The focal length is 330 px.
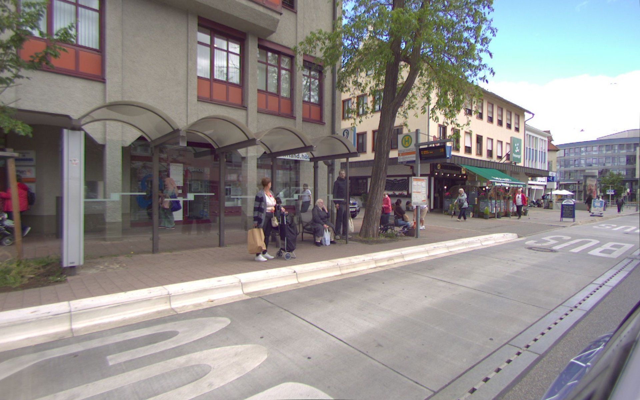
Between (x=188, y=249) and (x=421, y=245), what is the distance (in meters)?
5.50

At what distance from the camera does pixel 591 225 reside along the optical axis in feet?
53.6

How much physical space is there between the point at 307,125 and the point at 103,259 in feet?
27.2

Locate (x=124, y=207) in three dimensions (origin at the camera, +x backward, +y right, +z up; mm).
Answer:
(-10637, -6150, -352)

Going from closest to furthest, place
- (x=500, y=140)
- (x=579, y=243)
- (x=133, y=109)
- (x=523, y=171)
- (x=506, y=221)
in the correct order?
(x=133, y=109) → (x=579, y=243) → (x=506, y=221) → (x=500, y=140) → (x=523, y=171)

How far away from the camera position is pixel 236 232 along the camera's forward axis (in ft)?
34.3

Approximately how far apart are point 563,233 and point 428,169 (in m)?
10.4

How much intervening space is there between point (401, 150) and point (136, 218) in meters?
10.5

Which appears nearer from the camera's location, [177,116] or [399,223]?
[177,116]

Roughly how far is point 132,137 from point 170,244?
3.08 m

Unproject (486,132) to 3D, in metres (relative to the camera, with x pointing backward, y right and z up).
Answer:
(-28.35, 14.64, 5.29)

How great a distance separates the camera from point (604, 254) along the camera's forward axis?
28.5 ft

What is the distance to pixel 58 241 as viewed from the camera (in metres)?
8.02

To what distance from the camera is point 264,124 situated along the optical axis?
11.4m

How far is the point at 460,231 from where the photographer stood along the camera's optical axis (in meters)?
12.4

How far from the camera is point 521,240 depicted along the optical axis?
10.7m

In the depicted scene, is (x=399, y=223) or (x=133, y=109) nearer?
(x=133, y=109)

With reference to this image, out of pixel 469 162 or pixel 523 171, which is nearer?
pixel 469 162

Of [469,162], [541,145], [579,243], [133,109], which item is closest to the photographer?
[133,109]

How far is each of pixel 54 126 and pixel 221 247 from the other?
622 cm

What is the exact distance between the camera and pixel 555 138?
54.3m

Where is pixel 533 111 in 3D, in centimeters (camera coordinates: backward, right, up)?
(-3385, 2230, 837)

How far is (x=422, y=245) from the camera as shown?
8227mm
